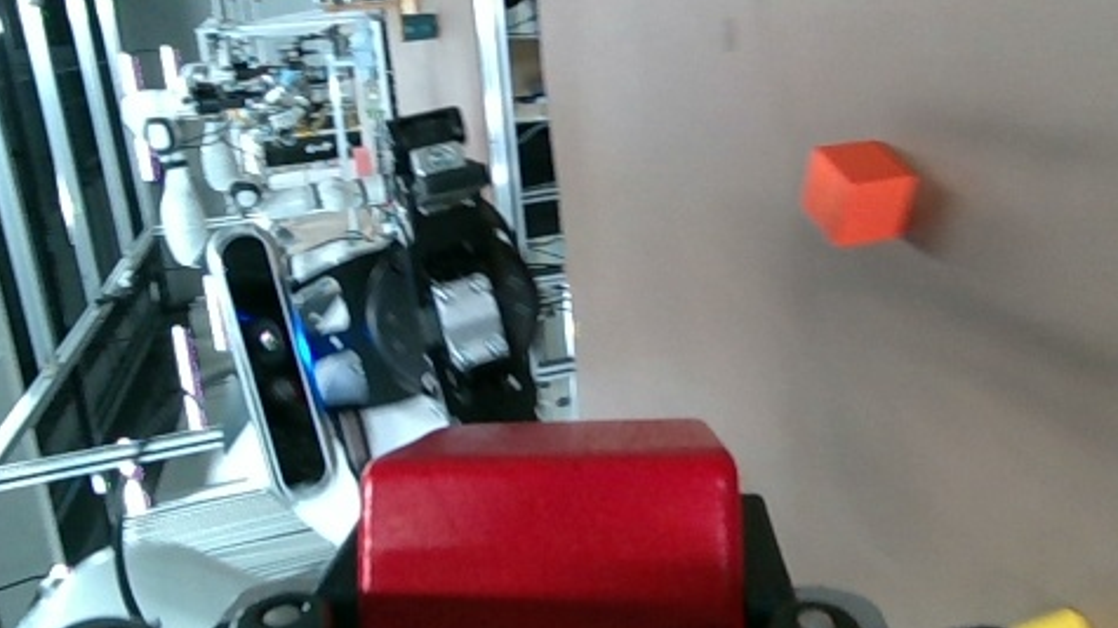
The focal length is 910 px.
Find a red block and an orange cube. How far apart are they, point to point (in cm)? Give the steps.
Red block: pixel (551, 579), depth ≈ 12.2 cm
Orange cube: pixel (860, 194), depth ≈ 57.2 cm
Offset in the image plane ≈ 16.2 cm
Depth offset = 57.2 - 12.2 = 45.0 cm
Distance = sqrt(offset in the image plane^2 + depth offset^2) = sqrt(16.2^2 + 45.0^2) = 47.8 cm
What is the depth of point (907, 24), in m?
0.566
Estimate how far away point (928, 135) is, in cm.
56.4
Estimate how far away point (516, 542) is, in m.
0.123
